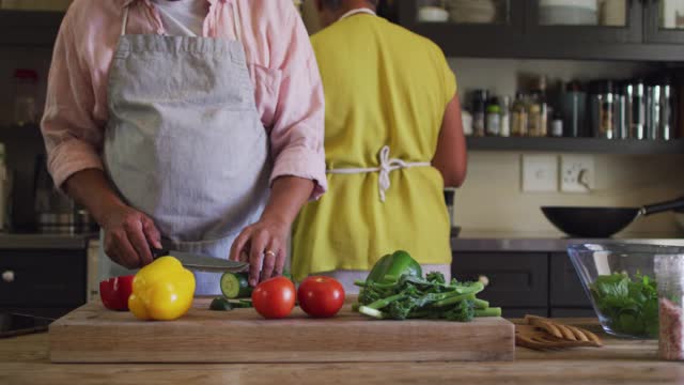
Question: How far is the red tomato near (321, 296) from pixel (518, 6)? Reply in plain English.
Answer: I'd say 7.0 feet.

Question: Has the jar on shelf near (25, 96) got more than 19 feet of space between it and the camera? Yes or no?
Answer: no

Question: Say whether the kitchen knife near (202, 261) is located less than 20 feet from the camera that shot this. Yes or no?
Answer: yes

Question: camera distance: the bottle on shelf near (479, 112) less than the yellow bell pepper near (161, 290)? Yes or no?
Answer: no

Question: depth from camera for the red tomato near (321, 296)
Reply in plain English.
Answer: Estimated at 7.2 feet.

